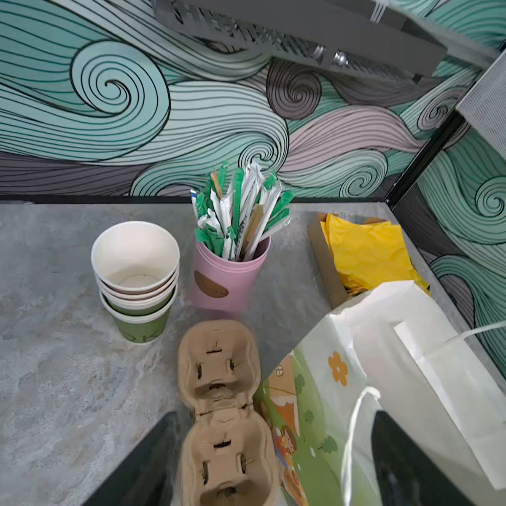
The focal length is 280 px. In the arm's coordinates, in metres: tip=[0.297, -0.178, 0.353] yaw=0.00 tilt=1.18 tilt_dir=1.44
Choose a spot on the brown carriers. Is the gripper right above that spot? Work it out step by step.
Brown carriers: pixel (224, 437)
Where the gripper would land: (195, 485)
Error right in the picture ≈ 0.031 m
Error up in the picture ≈ 0.047 m
Picture right, in the arm's axes = (cos(yaw), sin(yaw)) = (cos(0.00), sin(0.00)) = (1.000, 0.000)
Picture up, in the arm's axes = (-sin(yaw), cos(yaw)) = (0.000, 1.000)
Move = error right * picture right + error up * picture up = 0.031 * (1.000, 0.000) + 0.047 * (0.000, 1.000) = (0.031, 0.047) m
New position = tip + move = (0.297, -0.178) + (0.031, 0.047) = (0.328, -0.131) m
Distance to move = sqrt(0.031^2 + 0.047^2) = 0.056 m
Lined up (within 0.02 m)? 0.056 >= 0.02, so no
